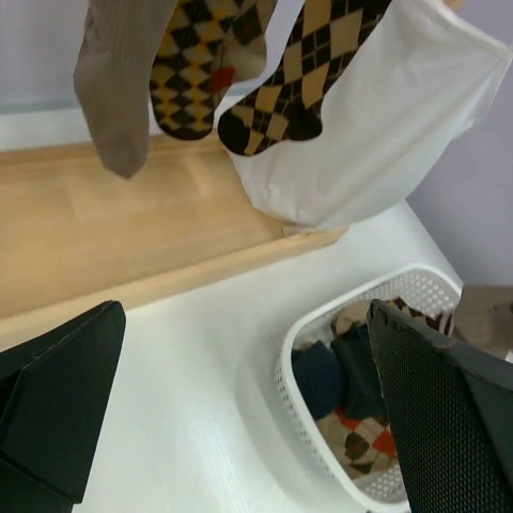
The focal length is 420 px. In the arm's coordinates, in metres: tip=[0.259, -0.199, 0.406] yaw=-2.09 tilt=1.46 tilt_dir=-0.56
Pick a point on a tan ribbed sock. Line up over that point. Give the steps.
Tan ribbed sock: pixel (124, 29)
Going straight down, the gripper lands at: (119, 457)
Error right in the picture ≈ -0.075 m
Error up in the picture ≈ 0.264 m
Picture right, in the arm's axes = (cos(yaw), sin(yaw)) = (cos(-2.09), sin(-2.09)) = (-0.496, -0.868)
Picture up, in the arm's axes = (-sin(yaw), cos(yaw)) = (0.868, -0.496)
Move = error right × picture right + error up × picture up = -0.075 × (-0.496, -0.868) + 0.264 × (0.868, -0.496) = (0.266, -0.066) m
New position = tip + move = (0.259, -0.199) + (0.266, -0.066) = (0.525, -0.265) m
Distance to move = √(0.266² + (-0.066)²) = 0.274 m
Lined up before moving (within 0.02 m)? 0.274 ≥ 0.02, so no
